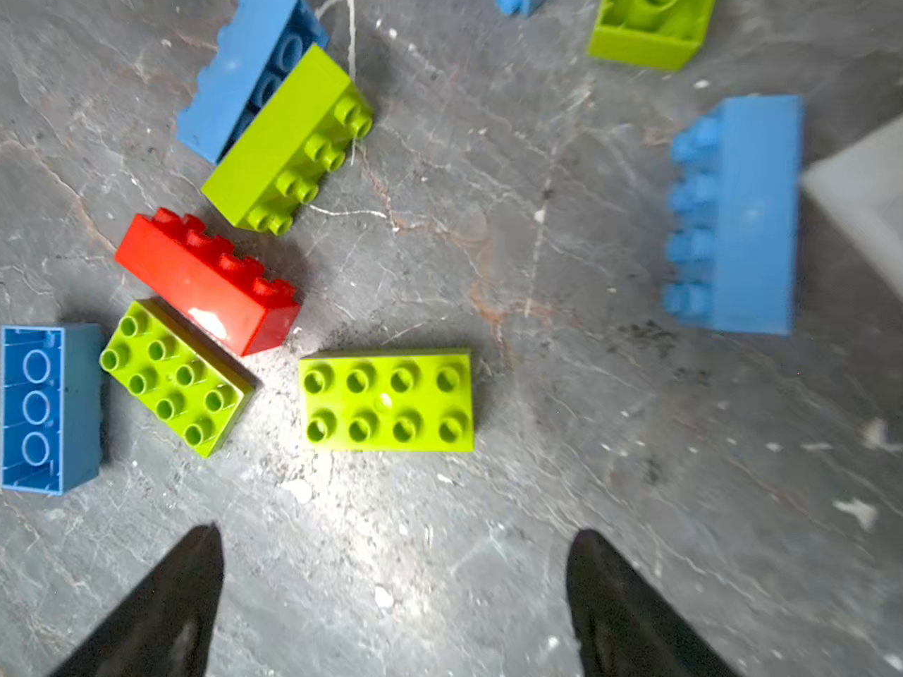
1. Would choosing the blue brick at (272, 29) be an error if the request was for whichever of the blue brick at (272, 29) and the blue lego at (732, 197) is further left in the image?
no
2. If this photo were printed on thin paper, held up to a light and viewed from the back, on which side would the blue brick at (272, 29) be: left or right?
right
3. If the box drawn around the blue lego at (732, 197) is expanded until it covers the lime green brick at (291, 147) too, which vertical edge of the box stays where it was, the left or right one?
right
